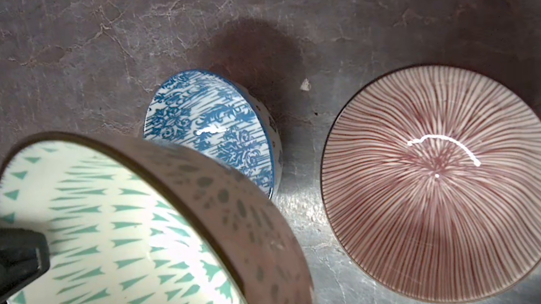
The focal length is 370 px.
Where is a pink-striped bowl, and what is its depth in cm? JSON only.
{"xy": [441, 166], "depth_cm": 22.5}
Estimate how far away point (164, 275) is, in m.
0.16
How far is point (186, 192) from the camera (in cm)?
8.1
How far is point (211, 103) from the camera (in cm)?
29.8
